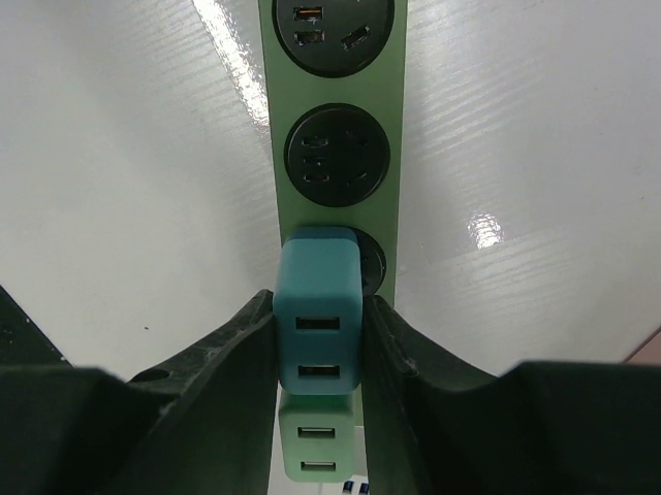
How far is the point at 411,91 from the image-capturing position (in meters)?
0.156

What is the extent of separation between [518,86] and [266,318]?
0.127 meters

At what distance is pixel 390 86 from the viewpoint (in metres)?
0.129

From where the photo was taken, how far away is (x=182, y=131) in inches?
6.71

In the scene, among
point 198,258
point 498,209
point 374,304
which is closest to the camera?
point 374,304

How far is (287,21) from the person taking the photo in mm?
122

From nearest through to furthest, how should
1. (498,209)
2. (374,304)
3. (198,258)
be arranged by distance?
(374,304)
(498,209)
(198,258)

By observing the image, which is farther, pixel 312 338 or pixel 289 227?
pixel 289 227

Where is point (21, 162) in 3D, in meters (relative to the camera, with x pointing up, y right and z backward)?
(0.038, -0.140, -0.183)

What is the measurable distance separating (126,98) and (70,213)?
0.067 meters

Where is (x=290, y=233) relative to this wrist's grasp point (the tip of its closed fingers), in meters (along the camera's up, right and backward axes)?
(0.023, -0.011, -0.001)

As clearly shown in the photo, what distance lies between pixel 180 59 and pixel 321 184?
0.077 meters

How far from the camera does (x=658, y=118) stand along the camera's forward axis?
153 mm

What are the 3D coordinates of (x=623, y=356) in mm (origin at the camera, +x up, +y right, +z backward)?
(-58, 152, -206)

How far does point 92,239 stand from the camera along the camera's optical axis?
0.200 m

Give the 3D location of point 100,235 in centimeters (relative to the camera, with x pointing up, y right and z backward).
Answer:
(0.4, -11.2, -19.8)

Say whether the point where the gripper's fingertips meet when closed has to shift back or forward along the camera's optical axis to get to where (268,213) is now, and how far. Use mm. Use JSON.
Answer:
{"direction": "forward", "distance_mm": 36}

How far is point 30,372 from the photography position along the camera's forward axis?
0.033m

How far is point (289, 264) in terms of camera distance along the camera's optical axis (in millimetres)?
130

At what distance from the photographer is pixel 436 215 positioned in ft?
0.587

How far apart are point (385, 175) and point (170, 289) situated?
0.426ft

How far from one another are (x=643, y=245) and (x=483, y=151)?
3.42 inches

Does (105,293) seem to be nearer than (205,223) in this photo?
No

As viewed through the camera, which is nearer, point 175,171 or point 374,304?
point 374,304

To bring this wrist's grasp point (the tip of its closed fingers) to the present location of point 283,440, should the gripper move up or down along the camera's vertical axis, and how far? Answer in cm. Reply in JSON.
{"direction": "down", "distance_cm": 5.0}

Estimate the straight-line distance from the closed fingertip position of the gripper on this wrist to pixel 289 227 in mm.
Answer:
29

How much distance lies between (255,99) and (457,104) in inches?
3.13
